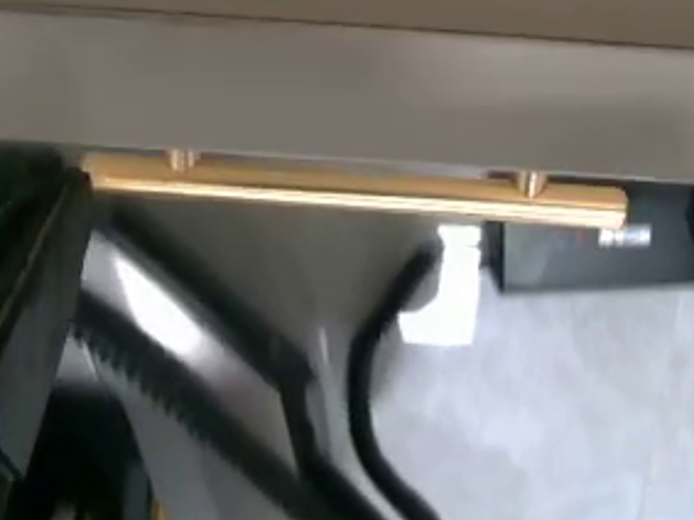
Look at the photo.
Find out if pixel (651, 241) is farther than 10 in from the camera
yes
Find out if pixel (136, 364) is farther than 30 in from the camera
no
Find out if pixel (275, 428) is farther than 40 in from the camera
no
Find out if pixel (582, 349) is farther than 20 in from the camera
yes
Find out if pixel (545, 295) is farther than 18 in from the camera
yes
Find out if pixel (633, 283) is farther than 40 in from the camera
no
